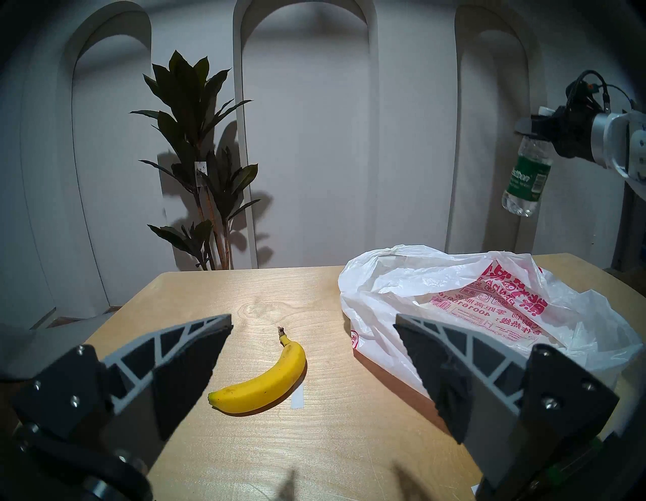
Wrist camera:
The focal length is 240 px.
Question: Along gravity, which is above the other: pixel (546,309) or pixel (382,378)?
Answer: It's pixel (546,309).

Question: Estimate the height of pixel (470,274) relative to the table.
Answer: It's 4.7 cm up.

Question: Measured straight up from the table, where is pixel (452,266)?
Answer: Its height is 5.2 cm.

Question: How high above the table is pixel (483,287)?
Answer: It's 2.4 cm up.

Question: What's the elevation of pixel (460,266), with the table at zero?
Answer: Its height is 5.4 cm.

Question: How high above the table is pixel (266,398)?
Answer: It's 1.7 cm up.

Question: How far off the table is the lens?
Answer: It's 24.9 cm up.

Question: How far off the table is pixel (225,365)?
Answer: Its height is 0.0 cm.

